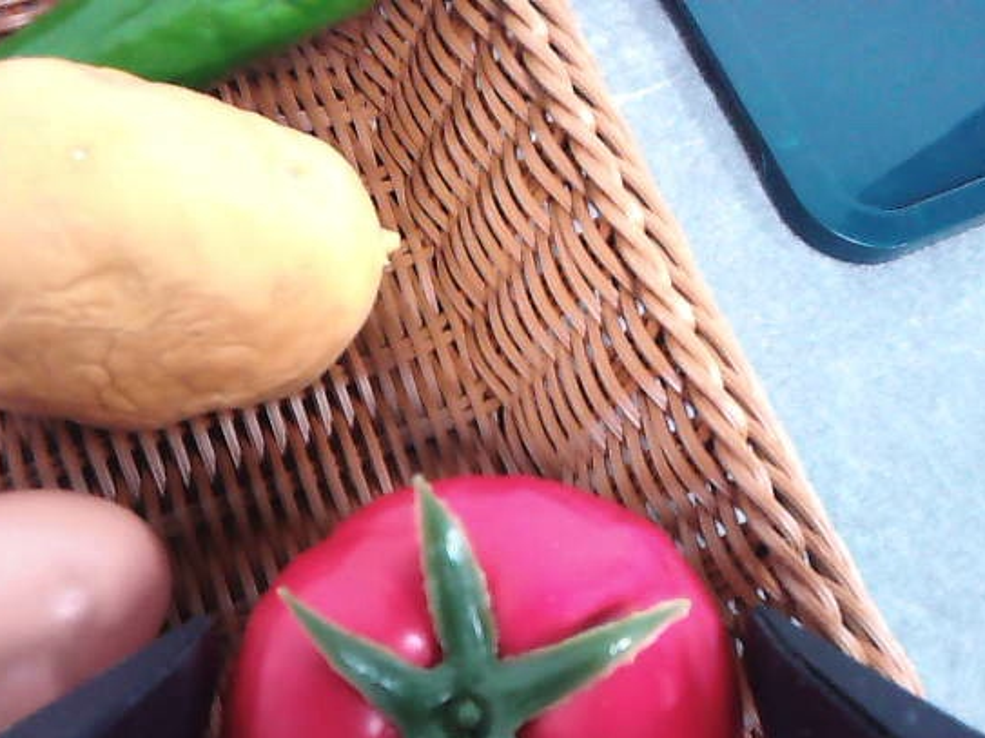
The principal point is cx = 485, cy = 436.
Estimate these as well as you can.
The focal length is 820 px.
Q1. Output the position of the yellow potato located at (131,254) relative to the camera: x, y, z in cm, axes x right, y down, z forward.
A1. (-5.8, -3.0, 13.5)

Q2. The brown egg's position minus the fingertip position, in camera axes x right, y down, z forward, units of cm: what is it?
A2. (-7.8, -0.4, 1.4)

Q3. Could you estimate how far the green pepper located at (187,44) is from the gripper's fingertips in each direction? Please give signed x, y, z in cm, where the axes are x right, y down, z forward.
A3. (-6.3, -11.1, 4.9)

